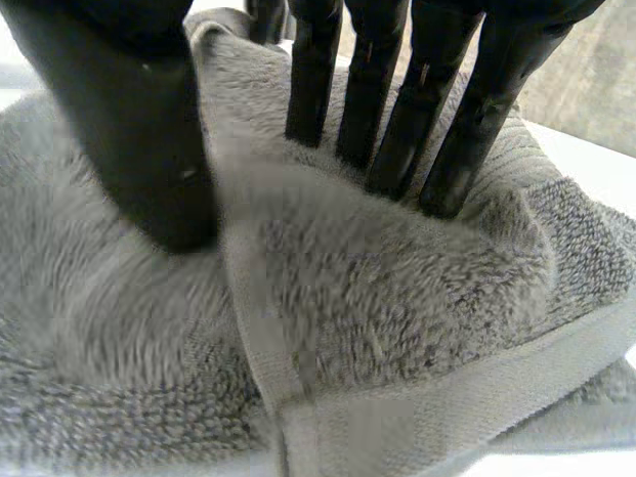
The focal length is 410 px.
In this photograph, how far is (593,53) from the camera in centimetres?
55.1

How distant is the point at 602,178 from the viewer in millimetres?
495

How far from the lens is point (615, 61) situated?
54.0cm

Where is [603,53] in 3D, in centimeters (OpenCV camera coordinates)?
(38.8, -25.1, 54.5)

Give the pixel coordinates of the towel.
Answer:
(397, 299)

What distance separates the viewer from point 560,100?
0.592m

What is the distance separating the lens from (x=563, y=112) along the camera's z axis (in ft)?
1.946

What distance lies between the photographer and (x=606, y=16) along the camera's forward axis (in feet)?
1.743

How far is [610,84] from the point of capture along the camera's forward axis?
54.9 centimetres

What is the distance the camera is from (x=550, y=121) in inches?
23.92
